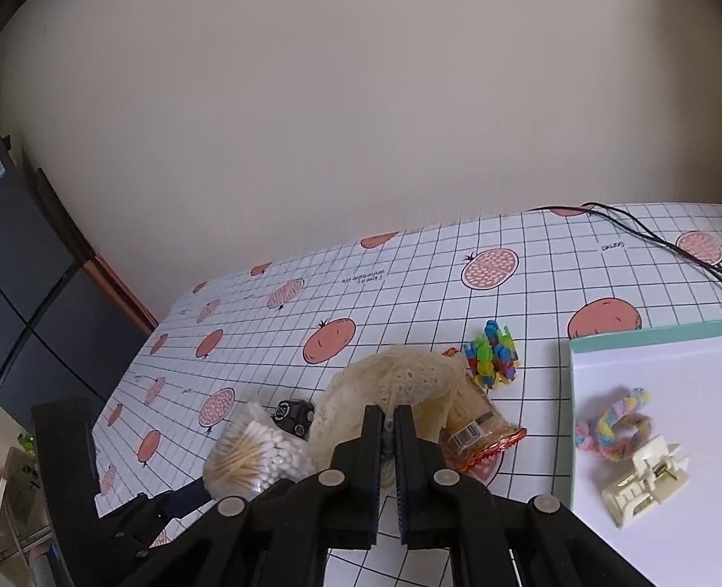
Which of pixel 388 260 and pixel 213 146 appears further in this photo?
pixel 213 146

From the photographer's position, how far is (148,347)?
725mm

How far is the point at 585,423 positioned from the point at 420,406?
0.12 metres

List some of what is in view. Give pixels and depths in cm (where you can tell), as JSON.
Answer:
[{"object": "snack packet", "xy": [477, 426], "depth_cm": 18.5}, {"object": "cream hair clip", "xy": [646, 479]}, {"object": "pastel twisted hair tie", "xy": [614, 423]}, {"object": "shallow tray", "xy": [666, 332]}, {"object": "soft scrunchie", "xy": [393, 395], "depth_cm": 12.4}]

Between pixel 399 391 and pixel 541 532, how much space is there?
8.3cm

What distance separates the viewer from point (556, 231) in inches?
12.75

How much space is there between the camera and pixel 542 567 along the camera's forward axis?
0.129 feet

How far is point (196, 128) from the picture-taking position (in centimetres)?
57.0

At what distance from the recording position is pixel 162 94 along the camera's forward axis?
0.53 m

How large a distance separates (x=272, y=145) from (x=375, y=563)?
0.62 metres

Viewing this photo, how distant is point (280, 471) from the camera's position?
16.7cm

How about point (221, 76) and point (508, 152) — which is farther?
point (221, 76)

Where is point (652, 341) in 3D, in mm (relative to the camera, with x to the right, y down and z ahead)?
(207, 27, 160)

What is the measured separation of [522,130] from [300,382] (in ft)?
1.42

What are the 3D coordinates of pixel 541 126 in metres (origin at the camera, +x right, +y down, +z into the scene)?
(0.238, -0.237, 0.350)

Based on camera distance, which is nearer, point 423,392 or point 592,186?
point 423,392

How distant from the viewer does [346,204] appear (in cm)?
57.9

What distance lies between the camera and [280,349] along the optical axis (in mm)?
406
